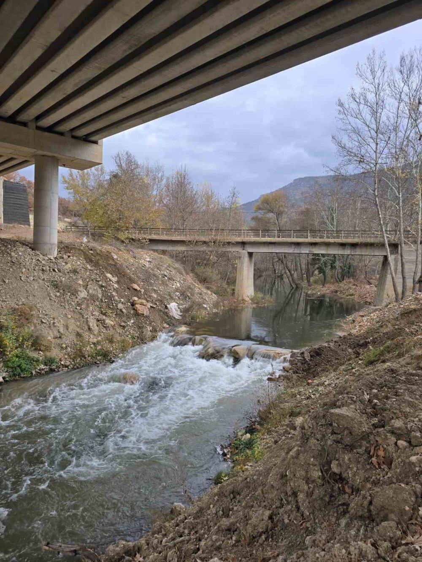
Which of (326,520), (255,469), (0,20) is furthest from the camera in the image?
(0,20)

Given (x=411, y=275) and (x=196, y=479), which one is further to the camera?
(x=411, y=275)

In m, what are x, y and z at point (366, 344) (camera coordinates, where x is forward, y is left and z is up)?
(9.09, -4.29, -1.75)

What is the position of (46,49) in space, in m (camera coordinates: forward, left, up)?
(7.99, 4.00, 5.63)

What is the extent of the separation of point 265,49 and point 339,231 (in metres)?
20.6

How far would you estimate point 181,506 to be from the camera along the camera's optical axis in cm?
452

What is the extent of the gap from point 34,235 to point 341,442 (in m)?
14.8

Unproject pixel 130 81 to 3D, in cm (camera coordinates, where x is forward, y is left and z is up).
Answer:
(949, 233, 577)

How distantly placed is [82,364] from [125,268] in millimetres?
7357

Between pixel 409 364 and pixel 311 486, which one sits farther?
pixel 409 364

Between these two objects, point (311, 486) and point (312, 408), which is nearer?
point (311, 486)

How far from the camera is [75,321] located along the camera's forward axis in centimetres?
1221

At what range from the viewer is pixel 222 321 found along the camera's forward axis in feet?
62.6

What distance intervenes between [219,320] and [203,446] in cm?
1281

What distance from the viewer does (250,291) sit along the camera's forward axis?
27.8m

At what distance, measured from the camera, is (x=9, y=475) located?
5684 mm

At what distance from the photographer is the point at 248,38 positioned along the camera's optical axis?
22.4 ft

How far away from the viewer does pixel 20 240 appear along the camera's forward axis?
50.6ft

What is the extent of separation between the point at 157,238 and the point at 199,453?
23.3 m

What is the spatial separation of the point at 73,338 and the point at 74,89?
8.07 meters

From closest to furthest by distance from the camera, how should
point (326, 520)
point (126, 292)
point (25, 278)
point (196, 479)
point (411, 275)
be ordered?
point (326, 520), point (196, 479), point (25, 278), point (126, 292), point (411, 275)

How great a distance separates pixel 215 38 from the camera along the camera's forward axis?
23.4 ft

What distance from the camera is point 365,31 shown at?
6535mm
